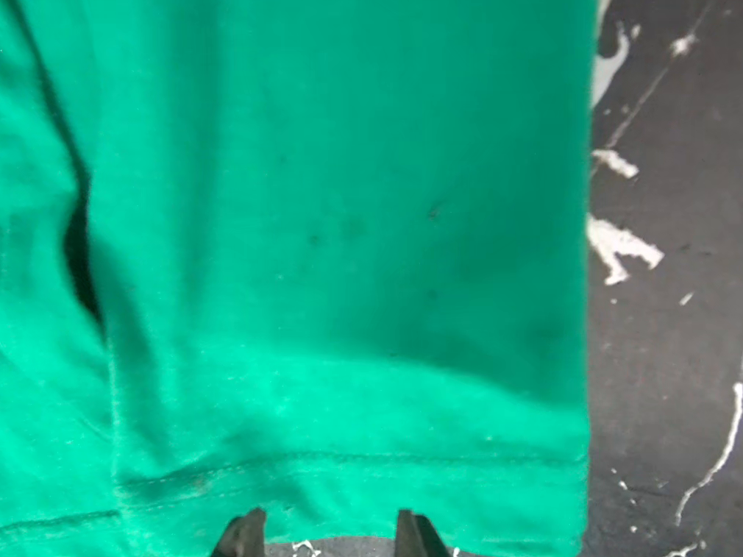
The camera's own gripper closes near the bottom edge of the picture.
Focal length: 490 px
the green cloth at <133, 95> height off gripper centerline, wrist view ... Up: 70 millimeters
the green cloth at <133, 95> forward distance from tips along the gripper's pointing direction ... 45 millimeters
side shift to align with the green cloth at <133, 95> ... Left: 42 millimeters
